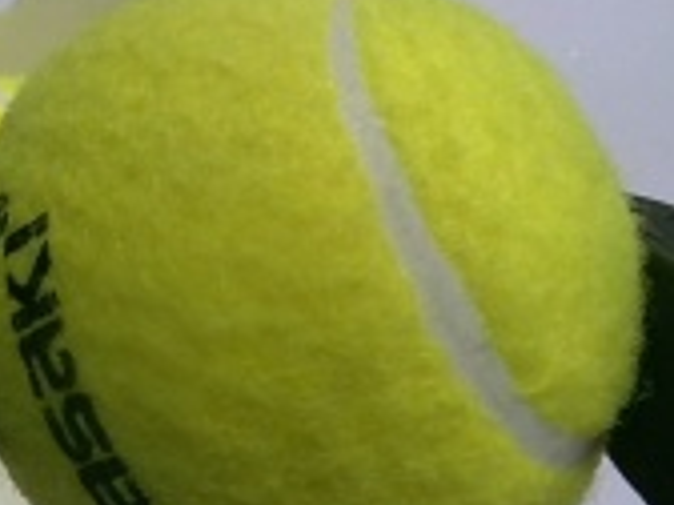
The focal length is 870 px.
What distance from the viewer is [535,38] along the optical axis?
36.3 centimetres

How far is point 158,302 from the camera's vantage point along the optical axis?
0.183ft

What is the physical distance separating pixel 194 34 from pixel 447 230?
0.023 meters

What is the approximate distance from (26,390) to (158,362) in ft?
0.043

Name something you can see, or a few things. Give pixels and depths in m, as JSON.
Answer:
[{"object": "yellow tennis ball", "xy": [298, 298], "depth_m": 0.056}]

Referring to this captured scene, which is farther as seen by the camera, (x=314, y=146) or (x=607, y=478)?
(x=607, y=478)

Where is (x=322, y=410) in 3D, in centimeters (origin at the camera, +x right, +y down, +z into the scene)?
(-0.1, 1.0, 5.6)

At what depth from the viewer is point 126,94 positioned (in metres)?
0.061

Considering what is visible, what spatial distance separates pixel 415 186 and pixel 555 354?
0.66 inches

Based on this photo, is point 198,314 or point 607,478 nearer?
point 198,314

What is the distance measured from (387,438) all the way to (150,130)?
2.6cm

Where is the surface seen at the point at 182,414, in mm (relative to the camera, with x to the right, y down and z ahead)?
(-10, 11, 56)

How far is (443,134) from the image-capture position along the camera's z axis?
6.0 cm

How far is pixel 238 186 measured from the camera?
2.23 inches

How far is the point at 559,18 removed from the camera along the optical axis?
1.232 feet

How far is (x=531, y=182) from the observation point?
0.063 metres

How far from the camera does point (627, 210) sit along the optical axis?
0.251ft
